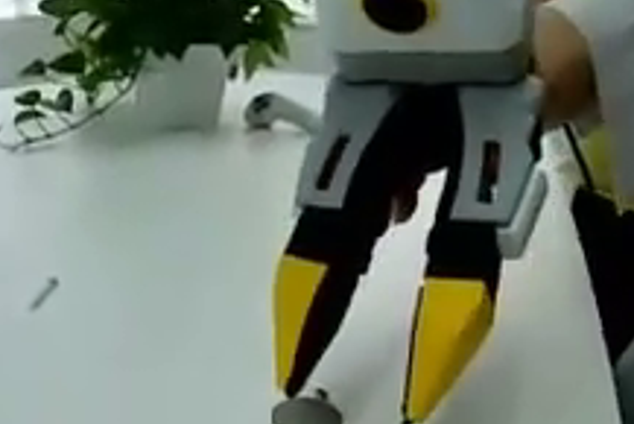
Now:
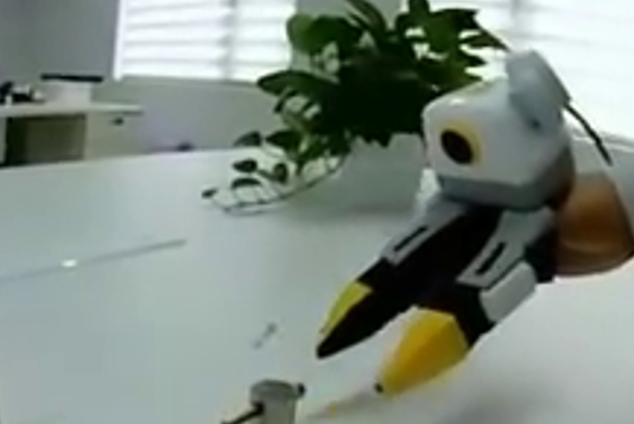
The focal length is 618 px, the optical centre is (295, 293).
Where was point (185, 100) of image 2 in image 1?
out of view
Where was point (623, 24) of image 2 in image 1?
out of view
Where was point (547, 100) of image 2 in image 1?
moved
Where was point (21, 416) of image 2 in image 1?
out of view
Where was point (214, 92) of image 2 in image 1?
[10, 31]
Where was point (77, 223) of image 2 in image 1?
out of view
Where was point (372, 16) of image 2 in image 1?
out of view
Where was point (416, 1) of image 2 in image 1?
out of view
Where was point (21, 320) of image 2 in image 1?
out of view
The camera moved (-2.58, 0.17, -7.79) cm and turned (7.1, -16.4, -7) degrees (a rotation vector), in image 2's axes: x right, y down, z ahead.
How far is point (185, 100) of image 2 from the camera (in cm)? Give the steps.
Match in image 1: out of view, so can't triangulate
Depth ≈ 368.9 cm
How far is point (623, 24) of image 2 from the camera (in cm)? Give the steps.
Match in image 1: out of view, so can't triangulate
Depth ≈ 202.7 cm
